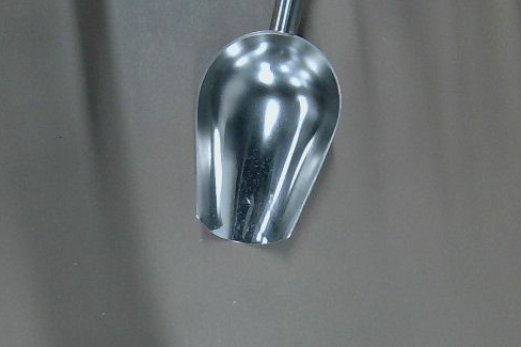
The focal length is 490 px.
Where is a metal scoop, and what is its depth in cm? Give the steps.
Location: (266, 154)
Endpoints: (196, 110), (338, 117)
Apparent size = √((338 − 196)² + (117 − 110)²) = 142 px
Actual size ≈ 9.6 cm
Distance from the camera = focal length × actual size / apparent size = 490 × 9.6 / 142 = 33.1 cm
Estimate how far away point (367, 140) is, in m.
0.370
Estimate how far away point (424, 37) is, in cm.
36.4
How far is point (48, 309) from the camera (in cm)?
37.8
